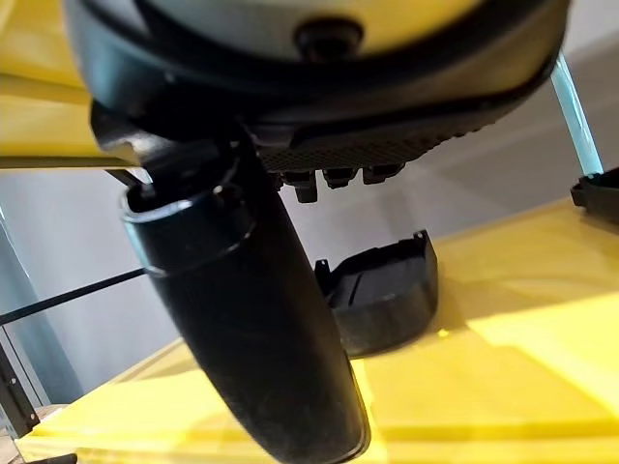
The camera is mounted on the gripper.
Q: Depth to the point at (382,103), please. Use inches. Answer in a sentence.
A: The estimated depth of the point at (382,103) from the camera is 2.1 in.
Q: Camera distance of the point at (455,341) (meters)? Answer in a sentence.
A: The estimated depth of the point at (455,341) from the camera is 0.202 m.
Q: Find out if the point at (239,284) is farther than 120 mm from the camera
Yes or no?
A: No.
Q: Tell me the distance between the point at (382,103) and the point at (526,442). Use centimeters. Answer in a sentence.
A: The straight-line distance between the point at (382,103) and the point at (526,442) is 14.7 cm.
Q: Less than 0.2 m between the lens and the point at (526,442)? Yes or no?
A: Yes.
